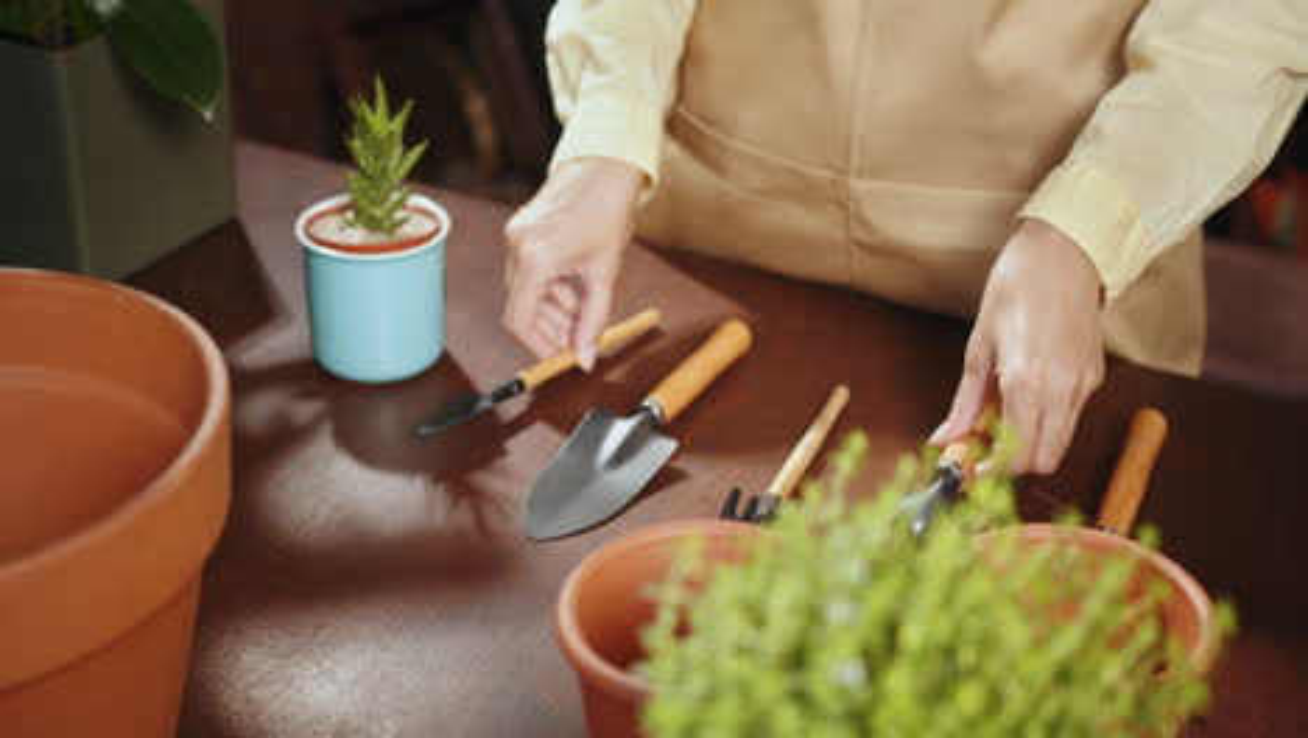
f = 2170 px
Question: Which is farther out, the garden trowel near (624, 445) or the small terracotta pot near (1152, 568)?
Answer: The garden trowel

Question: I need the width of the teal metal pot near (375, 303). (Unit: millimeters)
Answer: 84 millimeters

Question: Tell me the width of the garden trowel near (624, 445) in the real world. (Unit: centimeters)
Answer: 5.4 centimeters

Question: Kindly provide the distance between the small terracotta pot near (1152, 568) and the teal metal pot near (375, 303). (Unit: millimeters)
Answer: 535 millimeters

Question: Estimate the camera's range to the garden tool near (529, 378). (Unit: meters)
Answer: 1.372 meters

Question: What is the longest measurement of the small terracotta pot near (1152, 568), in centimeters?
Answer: 11.8 centimeters

